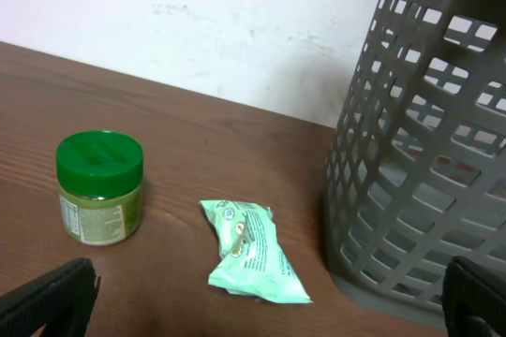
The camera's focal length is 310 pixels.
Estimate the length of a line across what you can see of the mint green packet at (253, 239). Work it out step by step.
True size ~ 8.5 cm
Edge pixels: (250, 203), (260, 297)
Size in pixels = sqrt((260 - 250)**2 + (297 - 203)**2) = 95 px
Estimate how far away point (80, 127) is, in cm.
41.1
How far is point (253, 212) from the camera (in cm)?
28.0
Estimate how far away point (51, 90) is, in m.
0.473
